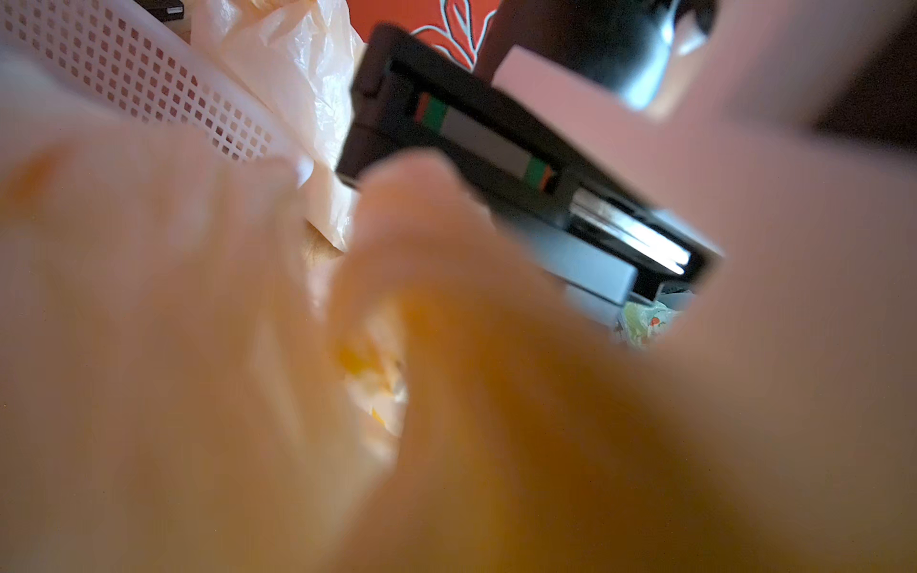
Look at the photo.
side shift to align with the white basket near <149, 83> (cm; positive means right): -30.3
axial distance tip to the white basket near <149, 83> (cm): 29.3
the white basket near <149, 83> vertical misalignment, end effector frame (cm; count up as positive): 10.4
